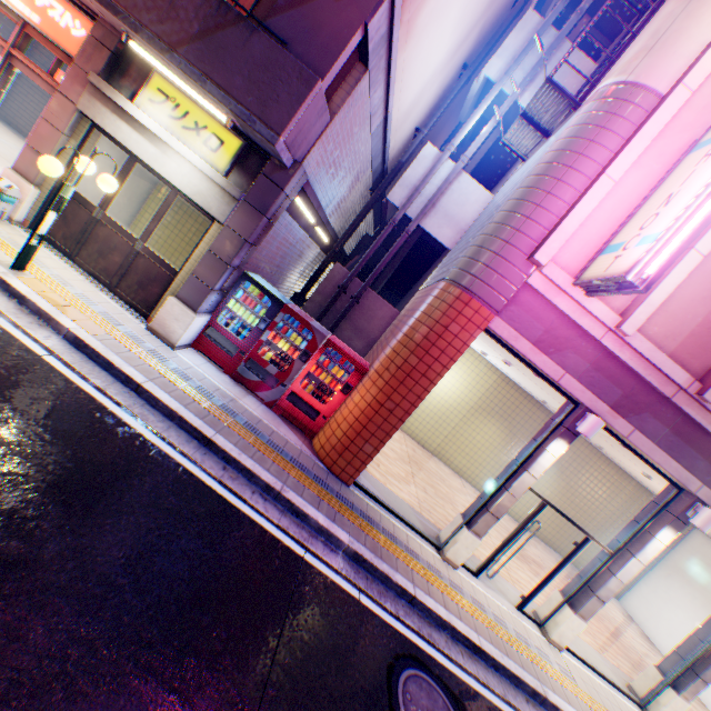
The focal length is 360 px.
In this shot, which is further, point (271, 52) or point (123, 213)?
point (123, 213)

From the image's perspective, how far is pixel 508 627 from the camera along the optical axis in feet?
22.6

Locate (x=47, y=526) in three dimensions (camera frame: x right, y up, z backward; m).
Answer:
(-2.80, -1.55, -3.23)

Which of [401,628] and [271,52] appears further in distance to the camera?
[271,52]

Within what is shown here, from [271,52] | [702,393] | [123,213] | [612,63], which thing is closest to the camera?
[271,52]

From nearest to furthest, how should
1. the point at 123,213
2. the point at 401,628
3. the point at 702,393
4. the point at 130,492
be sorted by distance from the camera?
the point at 130,492, the point at 401,628, the point at 702,393, the point at 123,213

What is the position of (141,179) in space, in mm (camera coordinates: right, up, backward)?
(-5560, 4578, -9242)

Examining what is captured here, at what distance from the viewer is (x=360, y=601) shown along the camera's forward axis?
5.10 m

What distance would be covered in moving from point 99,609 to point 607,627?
568 inches

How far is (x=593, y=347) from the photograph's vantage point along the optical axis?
6.74m

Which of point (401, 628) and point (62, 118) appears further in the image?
point (62, 118)

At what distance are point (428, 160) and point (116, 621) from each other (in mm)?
12414

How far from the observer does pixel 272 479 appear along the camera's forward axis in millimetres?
5762

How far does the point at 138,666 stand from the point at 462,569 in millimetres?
6675

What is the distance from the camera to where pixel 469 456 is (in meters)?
14.8

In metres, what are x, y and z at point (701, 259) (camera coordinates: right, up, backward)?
(6.24, 1.73, -6.41)

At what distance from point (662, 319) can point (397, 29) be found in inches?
279

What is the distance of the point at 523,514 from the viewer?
1498 centimetres

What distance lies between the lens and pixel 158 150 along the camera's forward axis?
6.72 meters

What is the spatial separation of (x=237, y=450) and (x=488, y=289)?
5295 millimetres

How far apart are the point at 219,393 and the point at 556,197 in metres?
7.27

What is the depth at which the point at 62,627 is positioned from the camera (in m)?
2.72

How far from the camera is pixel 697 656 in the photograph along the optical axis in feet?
25.0
